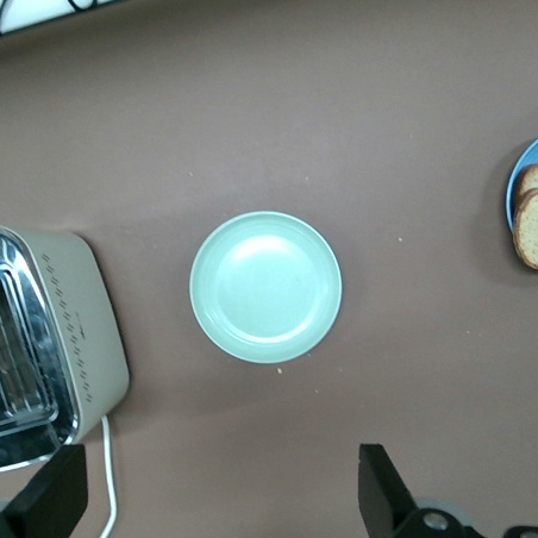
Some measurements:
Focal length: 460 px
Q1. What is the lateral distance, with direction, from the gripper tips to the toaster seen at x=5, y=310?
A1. 25.6 cm to the left

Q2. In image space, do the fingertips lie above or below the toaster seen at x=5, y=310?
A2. below

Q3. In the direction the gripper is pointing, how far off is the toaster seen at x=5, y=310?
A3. 32.7 cm

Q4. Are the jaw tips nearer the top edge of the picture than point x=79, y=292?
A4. no

